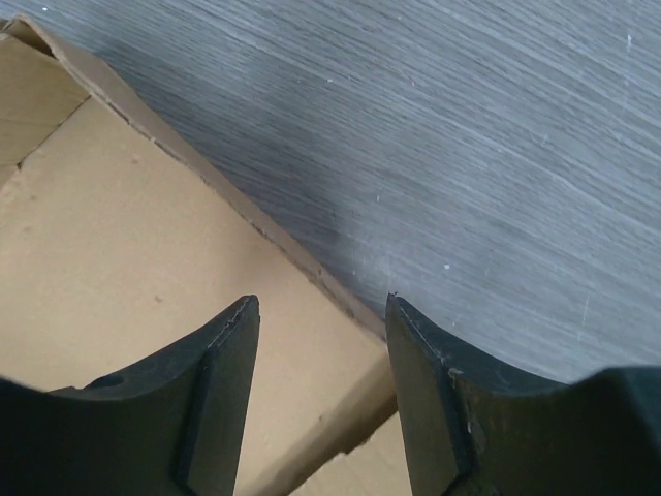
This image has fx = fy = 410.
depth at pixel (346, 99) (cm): 19
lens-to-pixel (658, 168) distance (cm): 21
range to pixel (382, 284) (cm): 22
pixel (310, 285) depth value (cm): 21
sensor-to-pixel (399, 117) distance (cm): 19
